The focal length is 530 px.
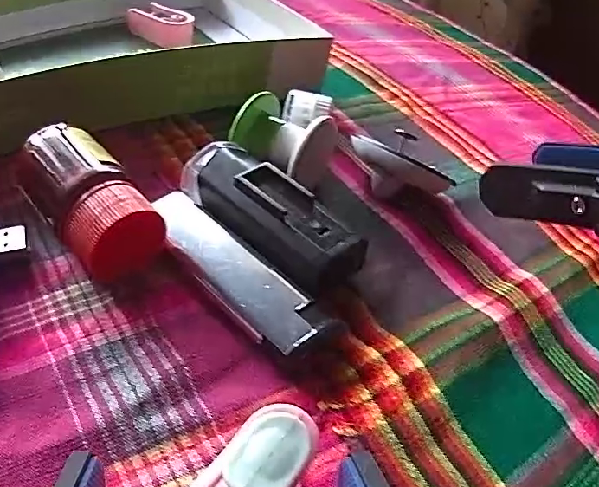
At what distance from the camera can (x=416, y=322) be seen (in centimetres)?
17.3

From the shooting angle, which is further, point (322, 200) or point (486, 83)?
point (486, 83)

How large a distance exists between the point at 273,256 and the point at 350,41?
0.26 metres

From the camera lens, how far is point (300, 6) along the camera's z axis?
42.4cm

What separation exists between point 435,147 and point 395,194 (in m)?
0.06

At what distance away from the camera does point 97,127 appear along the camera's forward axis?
22.3 cm

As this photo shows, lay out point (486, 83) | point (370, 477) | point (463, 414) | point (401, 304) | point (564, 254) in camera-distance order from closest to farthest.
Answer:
point (370, 477), point (463, 414), point (401, 304), point (564, 254), point (486, 83)

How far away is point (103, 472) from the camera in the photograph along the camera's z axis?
0.345 ft

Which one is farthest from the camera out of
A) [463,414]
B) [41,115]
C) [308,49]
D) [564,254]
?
[308,49]

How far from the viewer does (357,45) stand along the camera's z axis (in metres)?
0.37

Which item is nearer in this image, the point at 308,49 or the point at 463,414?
the point at 463,414

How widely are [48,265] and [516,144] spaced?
26.0 cm

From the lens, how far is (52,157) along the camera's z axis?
6.27 inches

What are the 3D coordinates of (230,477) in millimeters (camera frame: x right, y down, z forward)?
(-13, 47, 100)

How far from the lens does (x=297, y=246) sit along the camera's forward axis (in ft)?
0.54

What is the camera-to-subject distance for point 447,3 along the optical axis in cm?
65.3

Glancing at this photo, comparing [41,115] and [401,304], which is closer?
[401,304]

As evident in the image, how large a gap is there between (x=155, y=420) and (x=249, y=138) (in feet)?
0.38

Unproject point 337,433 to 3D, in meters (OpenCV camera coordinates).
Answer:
(0.011, 0.050, 0.136)

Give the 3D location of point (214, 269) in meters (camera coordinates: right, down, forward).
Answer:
(-0.026, 0.008, 0.161)

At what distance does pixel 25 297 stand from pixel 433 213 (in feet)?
0.53

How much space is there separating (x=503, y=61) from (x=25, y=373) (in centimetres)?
43.2

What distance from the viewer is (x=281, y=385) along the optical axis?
14.5 centimetres
